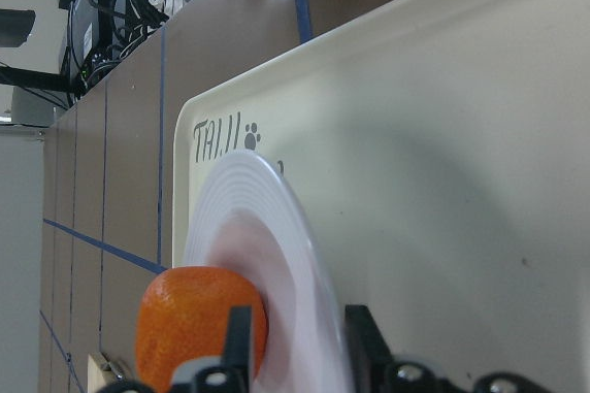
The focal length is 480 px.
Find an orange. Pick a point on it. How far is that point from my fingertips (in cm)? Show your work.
Where the fingertips would meet: pixel (297, 334), depth ~ 16.0 cm
Orange: pixel (193, 327), depth ~ 20.6 cm
Ahead = object depth - fingertip depth = 20.6 - 16.0 = 4.6 cm
Right of the fingertips ~ -4.1 cm
Down from the fingertips ~ 1.3 cm
Distance = sqrt(ahead**2 + right**2 + down**2) = sqrt(4.6**2 + (-4.1)**2 + 1.3**2) = 6.3 cm
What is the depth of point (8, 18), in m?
0.92
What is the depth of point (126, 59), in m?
0.59
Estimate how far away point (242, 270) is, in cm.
23.6
